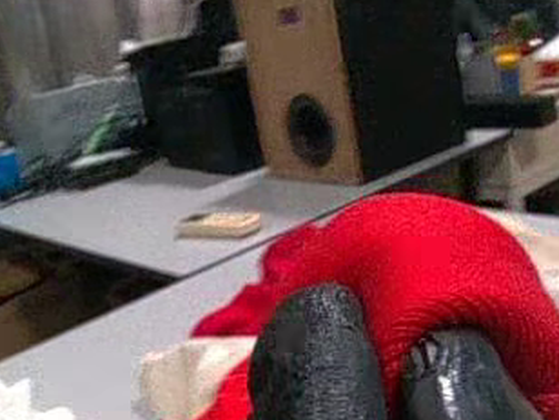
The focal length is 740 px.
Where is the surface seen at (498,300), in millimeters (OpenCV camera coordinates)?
(24, 10, 79)

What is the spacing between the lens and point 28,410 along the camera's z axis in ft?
1.77

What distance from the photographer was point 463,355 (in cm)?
7.1

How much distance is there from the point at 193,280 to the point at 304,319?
0.73 meters

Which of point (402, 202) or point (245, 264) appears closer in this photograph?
point (402, 202)

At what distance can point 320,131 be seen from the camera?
1034 millimetres

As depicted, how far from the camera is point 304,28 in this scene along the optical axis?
99.8cm

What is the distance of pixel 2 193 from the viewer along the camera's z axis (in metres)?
1.35

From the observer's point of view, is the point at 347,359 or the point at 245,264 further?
the point at 245,264

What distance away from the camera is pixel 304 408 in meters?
0.07

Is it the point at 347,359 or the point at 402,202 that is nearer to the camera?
the point at 347,359

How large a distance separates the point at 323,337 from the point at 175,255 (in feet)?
2.70

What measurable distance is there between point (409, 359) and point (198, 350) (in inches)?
17.23

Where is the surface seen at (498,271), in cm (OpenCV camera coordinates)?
(2.6, 0.7, 8.6)

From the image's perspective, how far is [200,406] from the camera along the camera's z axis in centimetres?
45.1

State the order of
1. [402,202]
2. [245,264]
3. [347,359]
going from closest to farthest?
[347,359] < [402,202] < [245,264]

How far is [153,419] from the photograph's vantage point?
1.689 ft

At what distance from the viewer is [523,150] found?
1.15 m

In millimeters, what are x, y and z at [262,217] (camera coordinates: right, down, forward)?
(-22, 11, 947)

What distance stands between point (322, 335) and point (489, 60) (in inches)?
47.51

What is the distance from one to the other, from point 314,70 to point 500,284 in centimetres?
94.6

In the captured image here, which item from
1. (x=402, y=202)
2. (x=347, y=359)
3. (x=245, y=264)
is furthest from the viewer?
(x=245, y=264)
